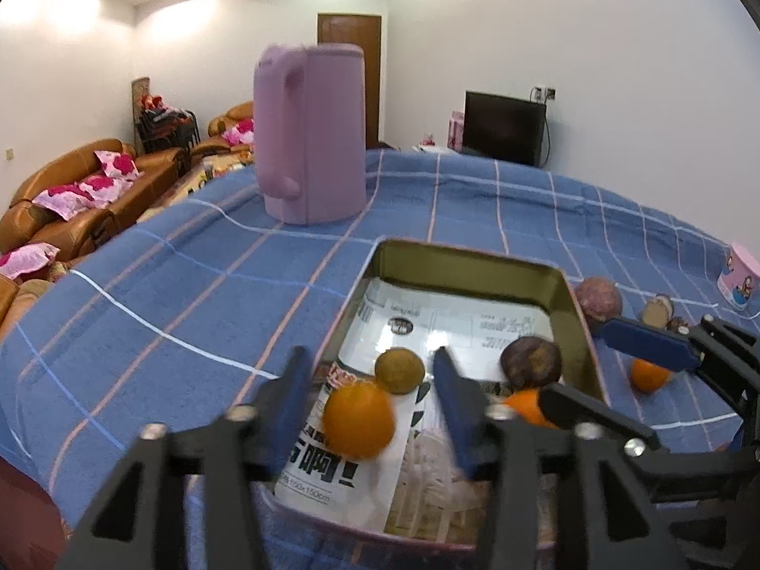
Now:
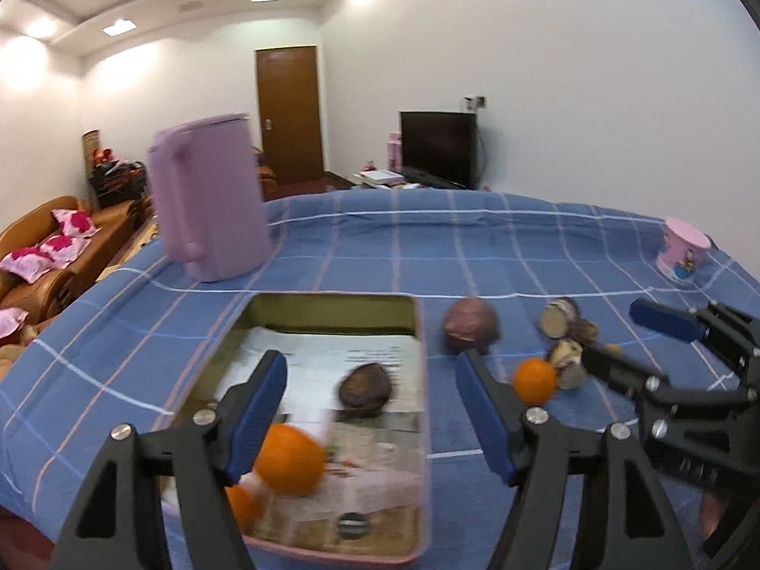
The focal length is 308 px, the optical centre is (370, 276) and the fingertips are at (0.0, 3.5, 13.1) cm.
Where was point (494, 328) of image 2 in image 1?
[620, 311]
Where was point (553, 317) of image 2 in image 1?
[657, 312]
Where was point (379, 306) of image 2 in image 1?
[515, 273]
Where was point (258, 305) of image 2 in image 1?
[385, 253]
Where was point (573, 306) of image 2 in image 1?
[671, 305]
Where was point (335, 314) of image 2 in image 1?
[470, 274]
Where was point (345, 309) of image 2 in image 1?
[483, 270]
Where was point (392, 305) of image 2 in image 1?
[528, 273]
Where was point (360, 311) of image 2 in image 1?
[495, 275]
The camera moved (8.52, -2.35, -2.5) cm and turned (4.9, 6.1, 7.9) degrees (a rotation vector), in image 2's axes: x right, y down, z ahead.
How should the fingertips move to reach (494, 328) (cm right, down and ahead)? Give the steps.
Same point in image 1: (620, 311)
Lens distortion: too large to triangulate
Depth by eye: about 23.3 cm
Right of the camera: about 10.1 cm
Down from the camera: about 4.2 cm
Offset = (right, down, depth) - fingertips = (10.1, 4.2, 23.3) - (0.0, 3.5, 13.1) = (10.1, 0.7, 10.2) cm
Would closing now pinch that exact spot? no
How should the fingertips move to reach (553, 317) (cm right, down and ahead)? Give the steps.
Same point in image 1: (657, 312)
Lens distortion: too large to triangulate
Depth by eye: about 25.2 cm
Right of the camera: about 17.3 cm
Down from the camera: about 3.9 cm
Offset = (right, down, depth) - fingertips = (17.3, 3.9, 25.2) - (0.0, 3.5, 13.1) = (17.3, 0.4, 12.1) cm
Would closing now pinch that exact spot? no
